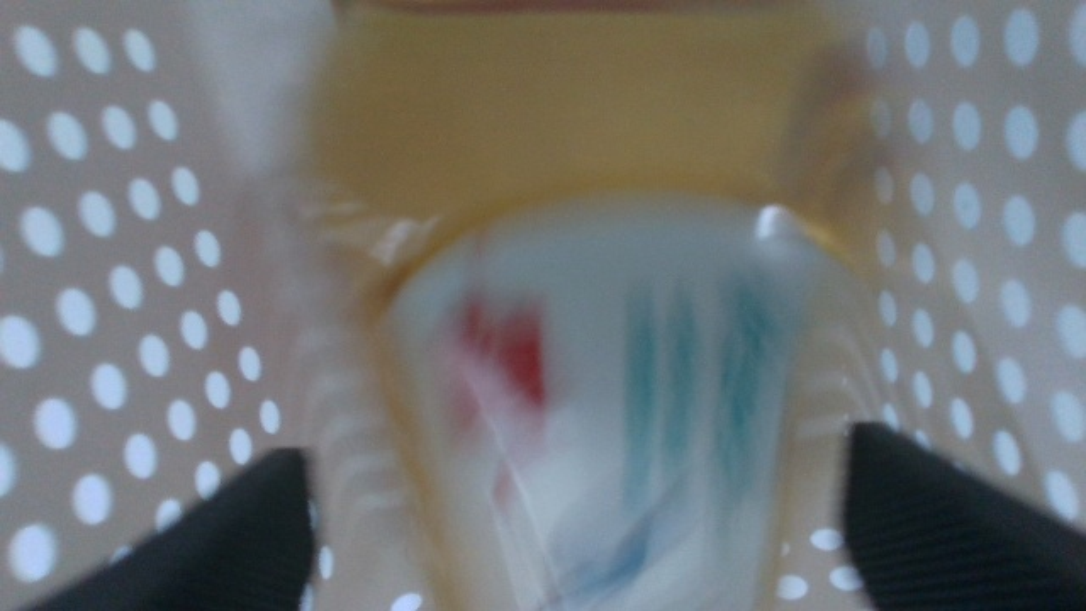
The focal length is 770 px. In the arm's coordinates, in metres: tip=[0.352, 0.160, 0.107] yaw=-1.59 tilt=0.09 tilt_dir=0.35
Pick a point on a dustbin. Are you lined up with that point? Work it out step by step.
Dustbin: pixel (102, 255)
Where the gripper would land: (571, 260)
Error right in the image ≈ -0.109 m
Error up in the image ≈ 0.027 m
Image right, in the arm's axes = (cos(yaw), sin(yaw)) = (cos(-1.59), sin(-1.59)) = (-0.019, -1.000)
Image up, in the arm's axes = (-sin(yaw), cos(yaw)) = (1.000, -0.019)
Move = error right × image right + error up × image up = -0.109 × (-0.019, -1.000) + 0.027 × (1.000, -0.019) = (0.029, 0.108) m
Target = tip + move = (0.352, 0.160) + (0.029, 0.108) = (0.381, 0.268) m
Distance to move = √(0.029² + 0.108²) = 0.112 m
Lined up (within 0.02 m)? 0.112 ≥ 0.02, so no
